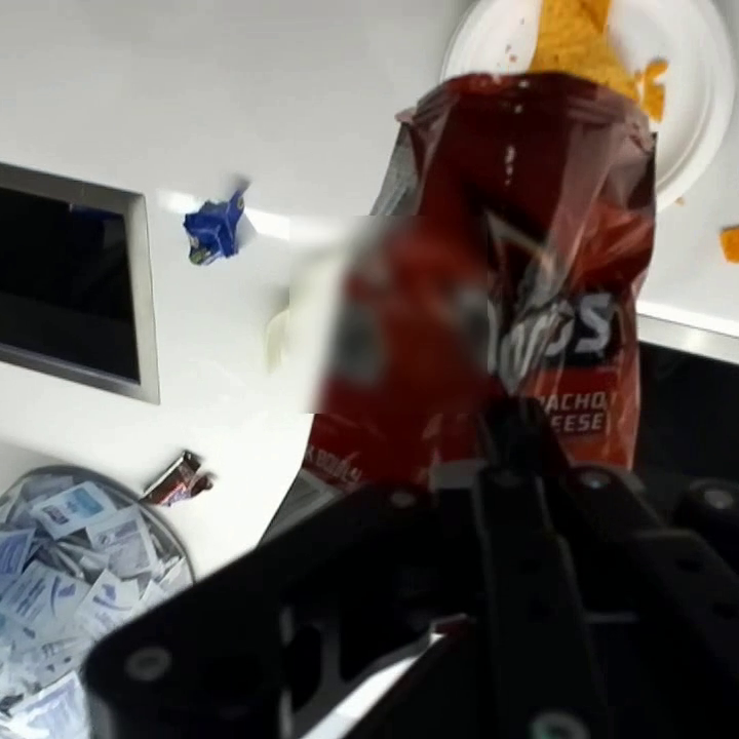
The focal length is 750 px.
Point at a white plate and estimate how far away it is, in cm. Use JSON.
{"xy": [669, 37], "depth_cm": 37.7}
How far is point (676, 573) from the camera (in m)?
0.10
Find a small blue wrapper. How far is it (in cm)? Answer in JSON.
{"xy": [208, 224], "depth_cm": 51.6}
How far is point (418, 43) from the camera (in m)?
0.42
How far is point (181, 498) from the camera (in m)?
0.68
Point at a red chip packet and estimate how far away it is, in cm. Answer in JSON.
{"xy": [491, 285], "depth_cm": 15.7}
